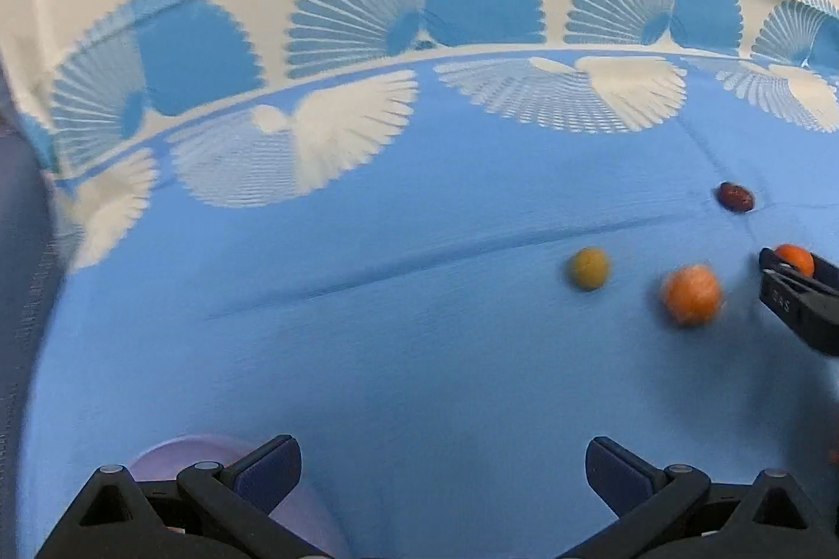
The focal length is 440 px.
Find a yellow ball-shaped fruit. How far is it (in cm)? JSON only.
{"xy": [592, 263], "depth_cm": 26.4}
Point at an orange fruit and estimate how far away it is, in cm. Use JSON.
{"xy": [693, 295], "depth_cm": 23.6}
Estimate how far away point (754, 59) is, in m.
0.402
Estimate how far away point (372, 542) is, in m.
0.213
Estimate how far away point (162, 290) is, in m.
0.317
